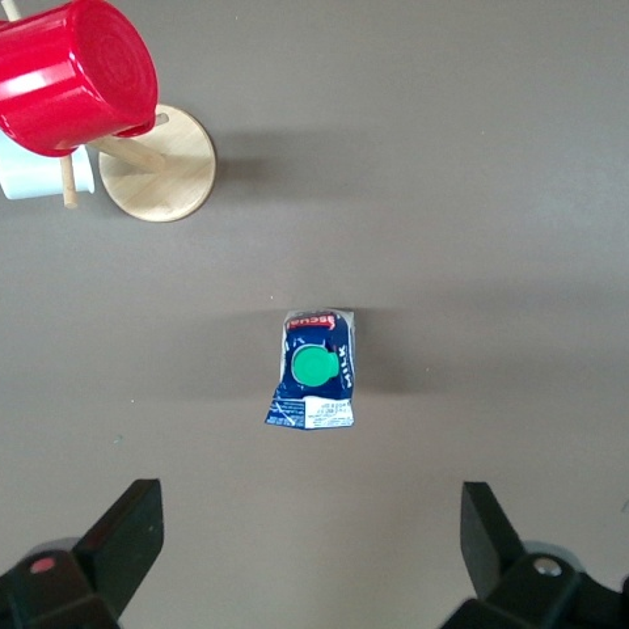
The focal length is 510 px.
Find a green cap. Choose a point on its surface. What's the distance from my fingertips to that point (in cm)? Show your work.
Where the fingertips would meet: at (311, 512), depth ~ 16.4 cm
Green cap: at (315, 363), depth ~ 39.3 cm
Forward = object depth - fingertip depth = 39.3 - 16.4 = 22.9 cm
Right of the fingertips ~ -1.2 cm
Down from the fingertips ~ -2.9 cm
Distance = sqrt(forward**2 + right**2 + down**2) = sqrt(22.9**2 + (-1.2)**2 + (-2.9)**2) = 23.1 cm
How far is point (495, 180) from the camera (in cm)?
56.3
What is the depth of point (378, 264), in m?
0.575
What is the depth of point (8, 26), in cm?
26.5
